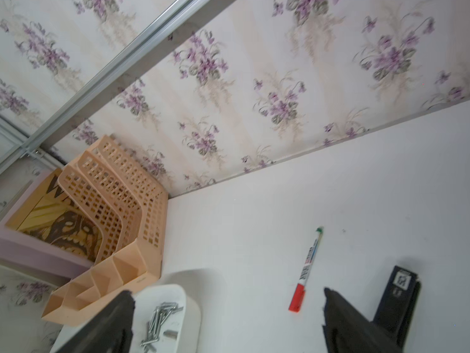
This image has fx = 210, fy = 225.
- distance, fingertips to the box located at (193, 307): 14 inches
